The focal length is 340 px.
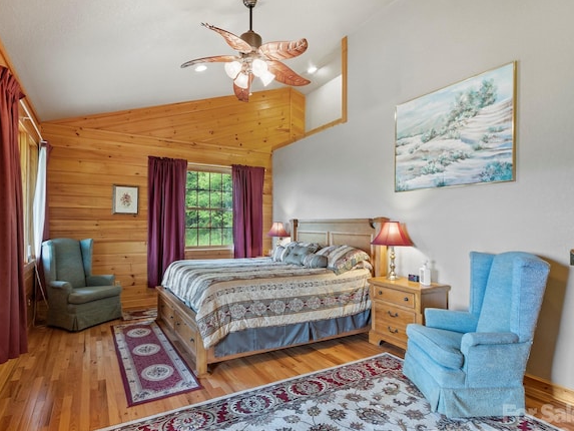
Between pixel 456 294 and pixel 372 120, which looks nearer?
pixel 456 294

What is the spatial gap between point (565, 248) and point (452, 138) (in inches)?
52.1

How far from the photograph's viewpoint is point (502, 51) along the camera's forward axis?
2874 millimetres

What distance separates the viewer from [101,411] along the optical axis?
2225mm

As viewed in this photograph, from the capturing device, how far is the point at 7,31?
242 centimetres

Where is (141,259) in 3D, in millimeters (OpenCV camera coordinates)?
(-2196, 661, 5082)

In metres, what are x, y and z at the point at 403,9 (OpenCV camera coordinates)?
(1.30, -2.30, 3.84)

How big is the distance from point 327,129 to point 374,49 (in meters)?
1.23

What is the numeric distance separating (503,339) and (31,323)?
4862 mm

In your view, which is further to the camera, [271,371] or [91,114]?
[91,114]

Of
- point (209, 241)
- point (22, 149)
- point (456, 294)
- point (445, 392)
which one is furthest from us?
point (209, 241)

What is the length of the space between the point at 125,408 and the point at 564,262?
324 centimetres

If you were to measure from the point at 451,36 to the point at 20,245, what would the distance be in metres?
4.16

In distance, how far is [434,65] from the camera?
11.4ft

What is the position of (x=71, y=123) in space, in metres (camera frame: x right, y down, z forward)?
(-2.95, -1.25, 4.64)

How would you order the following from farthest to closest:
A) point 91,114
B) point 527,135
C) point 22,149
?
1. point 91,114
2. point 22,149
3. point 527,135

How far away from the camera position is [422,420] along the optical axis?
83.9 inches

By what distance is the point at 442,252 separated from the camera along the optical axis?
3.33 m

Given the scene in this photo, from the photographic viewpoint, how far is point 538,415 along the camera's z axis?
2.22m

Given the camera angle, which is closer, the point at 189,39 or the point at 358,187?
the point at 189,39

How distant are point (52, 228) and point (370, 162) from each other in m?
4.28

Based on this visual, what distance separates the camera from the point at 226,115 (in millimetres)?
5794

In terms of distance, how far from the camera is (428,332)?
2.48 metres
